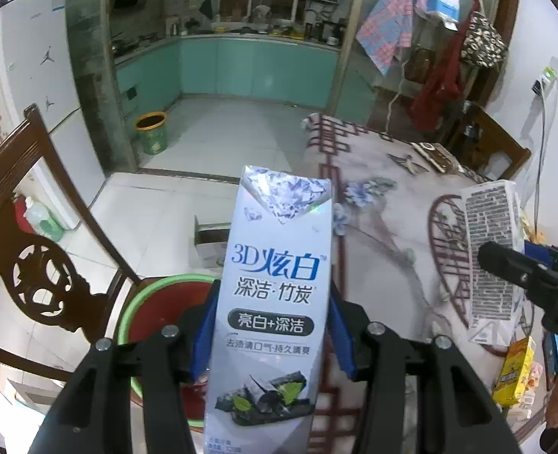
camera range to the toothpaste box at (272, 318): 9.4 cm
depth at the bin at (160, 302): 36.2 cm
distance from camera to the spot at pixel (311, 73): 202.8 cm
